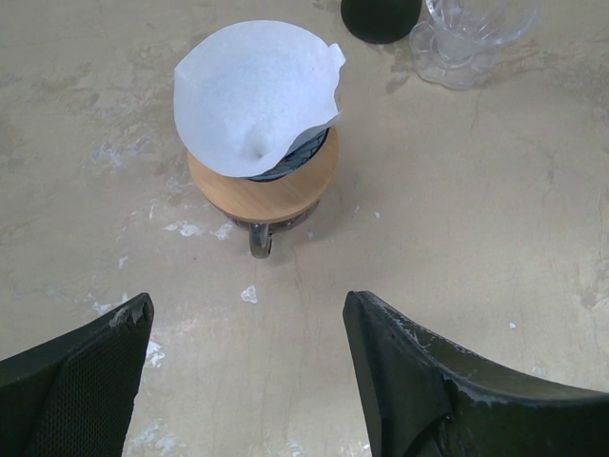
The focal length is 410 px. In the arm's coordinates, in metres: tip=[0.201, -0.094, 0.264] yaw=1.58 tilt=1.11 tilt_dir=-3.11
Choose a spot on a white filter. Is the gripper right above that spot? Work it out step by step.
White filter: at (256, 76)
Where the gripper would land: (278, 330)
Gap right in the image ~ -0.010 m
Gap up in the image ~ 0.168 m
Image right, in the arm's axes = (cos(yaw), sin(yaw)) = (cos(1.58), sin(1.58)) = (-0.009, 1.000)
Image up, in the arm's axes = (-sin(yaw), cos(yaw)) = (-1.000, -0.009)
Move = gap right * image right + gap up * image up = -0.010 * (-0.009, 1.000) + 0.168 * (-1.000, -0.009) = (-0.168, -0.012) m
New position = tip + move = (0.201, -0.094) + (-0.168, -0.012) = (0.033, -0.106) m
Length of the move = sqrt((-0.168)**2 + (-0.012)**2) = 0.168 m
Lined up (within 0.02 m)? 0.168 >= 0.02, so no
